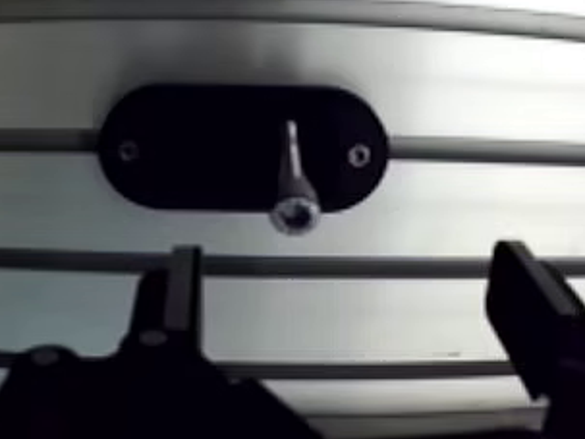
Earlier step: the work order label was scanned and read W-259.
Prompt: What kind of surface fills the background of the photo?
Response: It is a shiny, silvery metal surface with long dark grooves running across it.

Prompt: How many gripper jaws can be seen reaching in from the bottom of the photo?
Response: Two gripper jaws can be seen.

Prompt: How far does the camera sit from the black oval holder at (242, 146)?
Response: 10.1 inches

Prompt: dist the silver bolt at (290, 182) to the black oval holder at (242, 146)?
Response: 1.4 inches

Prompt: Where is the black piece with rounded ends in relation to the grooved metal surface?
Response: It is on top of the grooved metal surface.

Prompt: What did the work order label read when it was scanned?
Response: The work order label read W-259.

